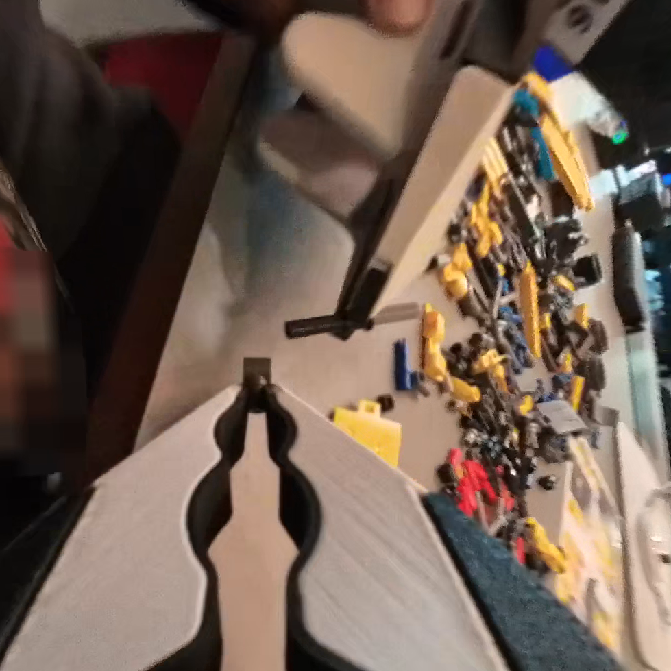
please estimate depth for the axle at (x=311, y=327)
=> Depth: 153 mm.
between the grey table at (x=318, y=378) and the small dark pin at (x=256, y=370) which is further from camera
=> The grey table is farther.
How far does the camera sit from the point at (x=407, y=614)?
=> 70 mm, roughly.
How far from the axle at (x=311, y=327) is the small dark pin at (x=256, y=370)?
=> roughly 20 mm
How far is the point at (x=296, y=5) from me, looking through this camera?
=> Looks like 197 mm.
